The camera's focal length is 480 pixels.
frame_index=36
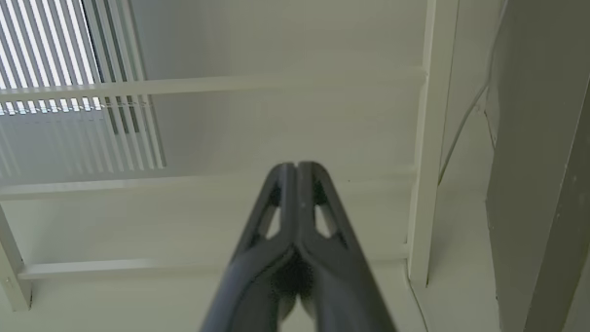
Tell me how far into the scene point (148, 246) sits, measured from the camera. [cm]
It's roughly 101.9 centimeters from the lens.
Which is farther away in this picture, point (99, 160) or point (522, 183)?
Point (99, 160) is farther.
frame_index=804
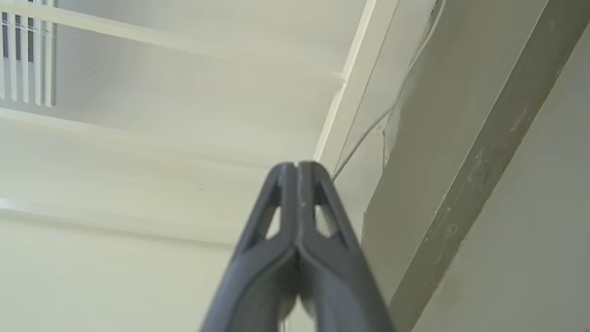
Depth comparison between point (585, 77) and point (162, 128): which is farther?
It would be point (162, 128).
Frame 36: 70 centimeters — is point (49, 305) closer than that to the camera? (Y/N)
N
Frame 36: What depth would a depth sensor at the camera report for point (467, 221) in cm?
Around 103.6 centimeters.
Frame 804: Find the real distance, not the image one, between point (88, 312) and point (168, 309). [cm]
Around 15.0 centimeters.
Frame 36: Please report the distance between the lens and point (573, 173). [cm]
The depth is 71.3 centimeters.
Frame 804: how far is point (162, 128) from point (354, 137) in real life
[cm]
Just about 42.7 centimeters.
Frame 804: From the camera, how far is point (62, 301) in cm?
I'd say 89.4 centimeters.
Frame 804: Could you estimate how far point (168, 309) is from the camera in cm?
That's 94.6 centimeters.
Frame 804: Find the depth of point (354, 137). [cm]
The camera is 103.4 centimeters from point (354, 137).
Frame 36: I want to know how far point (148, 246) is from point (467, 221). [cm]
approx 68.6 centimeters
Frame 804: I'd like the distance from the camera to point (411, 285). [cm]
Somewhere near 87.6 centimeters.
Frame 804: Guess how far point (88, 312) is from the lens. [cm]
Looks like 90.3 centimeters.
